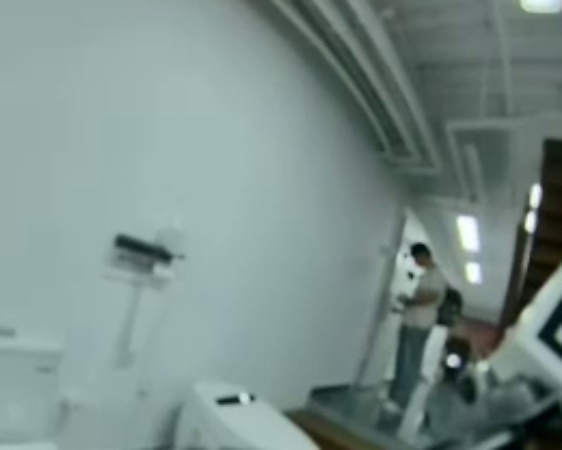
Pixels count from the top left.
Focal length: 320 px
What's the z-distance of the holder located at x=148, y=249 from the camera? About 3.9 feet.
What's the z-distance of the spot at pixel x=472, y=258 from the camera? About 14.6 feet.
What's the z-distance of the spot at pixel x=390, y=431 from the camera? About 7.6 feet.
What's the z-distance of the spot at pixel x=171, y=104 from the camera? About 4.4 feet.
What's the z-distance of the spot at pixel x=377, y=321 from the camera? About 11.2 feet.
What's the z-distance of the spot at pixel x=329, y=448 from the camera? About 6.4 feet.
Need to know if the spot at pixel x=375, y=278 is further from the camera than the spot at pixel x=241, y=327. Yes.
